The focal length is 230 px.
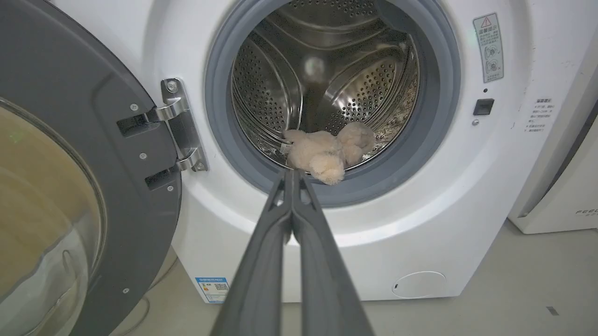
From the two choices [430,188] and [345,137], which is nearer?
[430,188]

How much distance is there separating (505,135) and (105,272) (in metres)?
0.558

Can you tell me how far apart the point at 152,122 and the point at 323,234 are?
0.290m

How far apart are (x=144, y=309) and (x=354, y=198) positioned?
62.5 cm

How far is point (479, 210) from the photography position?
0.376 m

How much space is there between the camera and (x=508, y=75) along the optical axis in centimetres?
28.1

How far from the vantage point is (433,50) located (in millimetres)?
269

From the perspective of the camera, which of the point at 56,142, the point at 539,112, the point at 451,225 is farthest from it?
the point at 451,225

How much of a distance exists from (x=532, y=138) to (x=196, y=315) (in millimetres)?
761

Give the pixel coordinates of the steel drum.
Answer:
[359, 88]

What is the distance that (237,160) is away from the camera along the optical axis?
1.181 ft

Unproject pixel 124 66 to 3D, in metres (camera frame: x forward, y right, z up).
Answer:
(0.250, -0.191, 0.108)

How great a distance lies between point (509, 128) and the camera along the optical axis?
0.990ft

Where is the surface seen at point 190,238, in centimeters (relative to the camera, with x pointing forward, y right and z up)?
(42.9, -19.8, -14.3)

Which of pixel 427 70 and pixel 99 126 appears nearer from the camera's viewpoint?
pixel 99 126

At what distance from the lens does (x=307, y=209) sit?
82 millimetres

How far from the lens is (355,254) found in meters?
0.440

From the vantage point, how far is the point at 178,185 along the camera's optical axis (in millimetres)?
319
